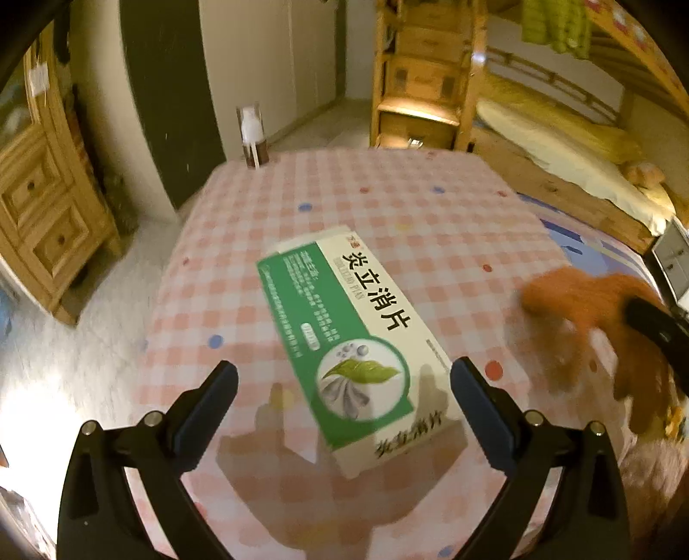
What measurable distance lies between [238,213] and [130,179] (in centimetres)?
102.0

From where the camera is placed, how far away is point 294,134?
4.869ft

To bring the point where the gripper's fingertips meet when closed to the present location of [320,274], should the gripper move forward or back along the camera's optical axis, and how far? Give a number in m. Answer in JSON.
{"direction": "forward", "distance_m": 0.043}

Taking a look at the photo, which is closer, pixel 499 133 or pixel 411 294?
pixel 411 294

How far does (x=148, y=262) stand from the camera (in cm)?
81.4

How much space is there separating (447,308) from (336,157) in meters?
0.268

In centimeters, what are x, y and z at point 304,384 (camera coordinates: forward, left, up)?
(13.1, 2.0, -4.8)

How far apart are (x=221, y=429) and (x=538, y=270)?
0.301m

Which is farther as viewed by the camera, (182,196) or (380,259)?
(182,196)

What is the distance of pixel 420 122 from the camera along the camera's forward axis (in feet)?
3.732

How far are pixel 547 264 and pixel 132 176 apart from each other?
1.303 meters

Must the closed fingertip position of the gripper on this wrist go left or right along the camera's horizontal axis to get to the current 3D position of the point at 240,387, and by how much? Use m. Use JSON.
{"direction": "left", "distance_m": 0.065}

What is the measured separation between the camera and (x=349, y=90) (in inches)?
81.70

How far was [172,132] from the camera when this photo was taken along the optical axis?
2.308ft

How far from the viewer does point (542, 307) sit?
0.534ft

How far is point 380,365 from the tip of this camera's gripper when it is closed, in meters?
0.021

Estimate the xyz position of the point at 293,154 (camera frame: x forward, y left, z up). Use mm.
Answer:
(351, 74, 202)

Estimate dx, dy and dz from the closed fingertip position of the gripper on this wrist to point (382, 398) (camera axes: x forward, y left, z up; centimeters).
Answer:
(-0.5, -2.0, -1.9)

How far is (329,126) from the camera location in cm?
156.9

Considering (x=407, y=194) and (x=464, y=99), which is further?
(x=464, y=99)

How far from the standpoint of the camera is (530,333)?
0.564 feet

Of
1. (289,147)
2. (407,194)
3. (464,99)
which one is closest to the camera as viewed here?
(407,194)

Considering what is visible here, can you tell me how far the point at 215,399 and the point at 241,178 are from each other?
30.9 cm

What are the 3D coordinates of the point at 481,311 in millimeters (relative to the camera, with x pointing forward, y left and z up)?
(185, -107, -16)

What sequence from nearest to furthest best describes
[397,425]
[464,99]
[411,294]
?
[397,425] → [411,294] → [464,99]

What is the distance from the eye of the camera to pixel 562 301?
13.7 cm

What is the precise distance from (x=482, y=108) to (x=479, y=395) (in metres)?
1.290
